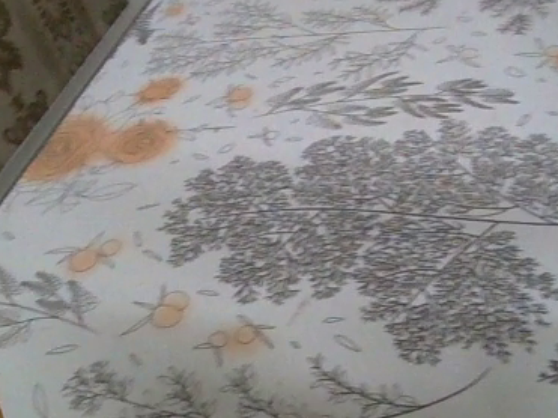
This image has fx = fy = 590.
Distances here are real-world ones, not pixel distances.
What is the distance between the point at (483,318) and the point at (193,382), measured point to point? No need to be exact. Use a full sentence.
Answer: The vector from the point at (483,318) to the point at (193,382) has a length of 9 cm.
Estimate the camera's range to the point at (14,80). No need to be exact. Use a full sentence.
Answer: In this image, the depth of the point at (14,80) is roughly 37 cm.
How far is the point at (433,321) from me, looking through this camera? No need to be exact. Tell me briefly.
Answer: The point at (433,321) is at a depth of 18 cm.
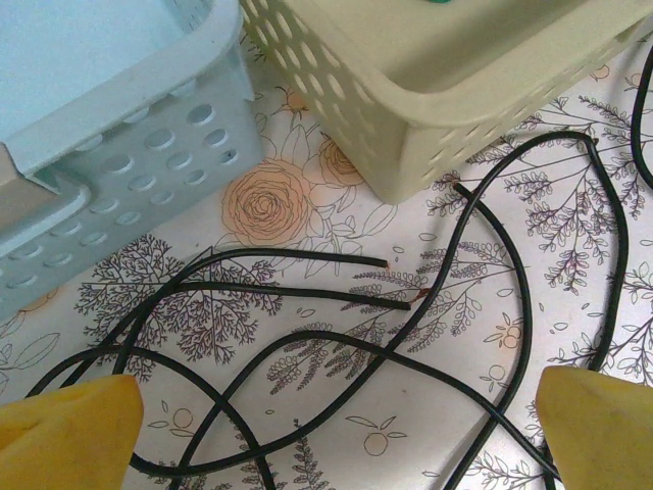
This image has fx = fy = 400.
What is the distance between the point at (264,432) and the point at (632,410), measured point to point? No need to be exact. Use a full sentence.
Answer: The vector from the point at (264,432) to the point at (632,410) has a length of 12 cm.
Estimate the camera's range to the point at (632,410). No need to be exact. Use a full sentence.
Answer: In this image, the depth of the point at (632,410) is roughly 7 cm.
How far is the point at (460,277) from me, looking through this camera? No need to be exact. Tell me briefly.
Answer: The point at (460,277) is at a depth of 16 cm.
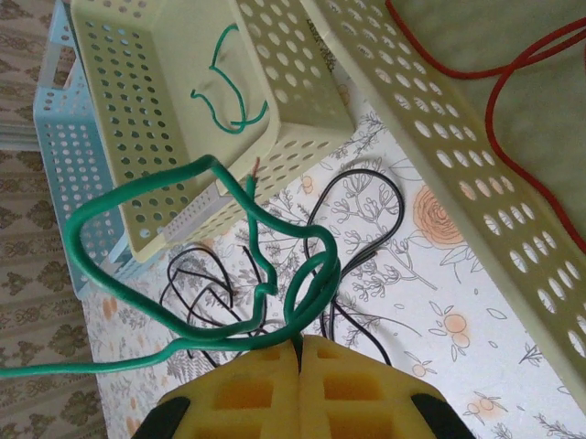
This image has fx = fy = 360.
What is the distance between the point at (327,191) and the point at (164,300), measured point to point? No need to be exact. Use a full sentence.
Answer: The vector from the point at (327,191) to the point at (164,300) has a length of 31 cm.
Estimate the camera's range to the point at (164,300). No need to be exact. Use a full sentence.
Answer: In this image, the depth of the point at (164,300) is roughly 46 cm.
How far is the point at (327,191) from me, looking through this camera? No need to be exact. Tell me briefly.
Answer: The point at (327,191) is at a depth of 25 cm.
